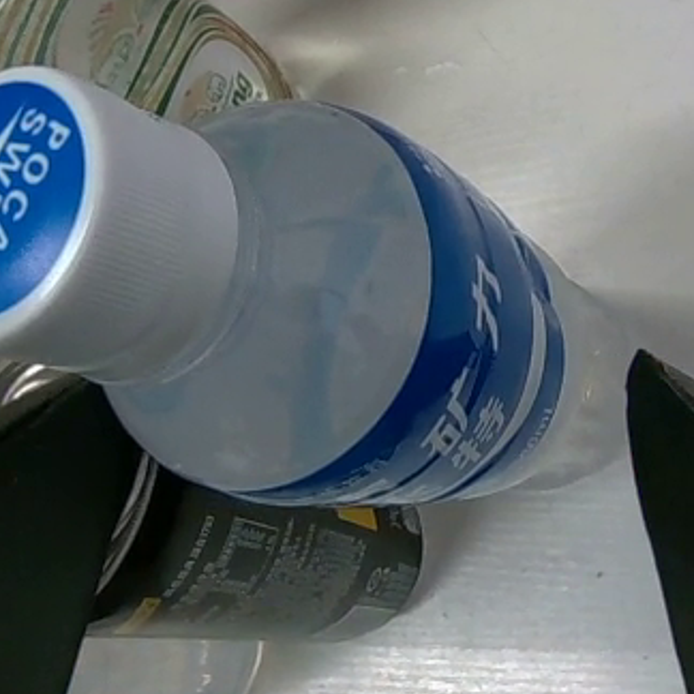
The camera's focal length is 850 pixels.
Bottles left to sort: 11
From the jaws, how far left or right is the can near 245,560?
Left by 3 cm
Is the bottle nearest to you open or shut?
The bottle is shut, with its cap on.
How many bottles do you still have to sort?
11 bottles
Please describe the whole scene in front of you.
A bottle with a blue label covered in white writing fills the middle of the view, between two black gripper fingers. Behind it are a dark can with yellow patches and a pale container with green stripes. They are all on a whitish surface.
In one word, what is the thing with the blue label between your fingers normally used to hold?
Liquid
